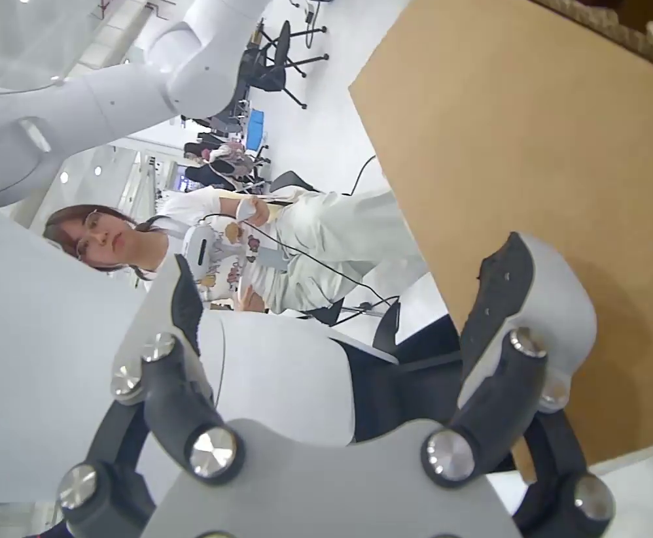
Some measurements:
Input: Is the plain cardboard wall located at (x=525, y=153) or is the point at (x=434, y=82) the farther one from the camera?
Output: point at (x=434, y=82)
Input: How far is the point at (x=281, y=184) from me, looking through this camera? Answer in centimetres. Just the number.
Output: 113.4
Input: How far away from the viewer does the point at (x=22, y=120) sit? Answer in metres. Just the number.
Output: 0.346
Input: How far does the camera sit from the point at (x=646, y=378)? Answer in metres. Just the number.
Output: 0.088
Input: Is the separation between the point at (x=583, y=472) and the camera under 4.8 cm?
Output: nope
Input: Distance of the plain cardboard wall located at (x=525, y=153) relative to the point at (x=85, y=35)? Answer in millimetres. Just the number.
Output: 7210
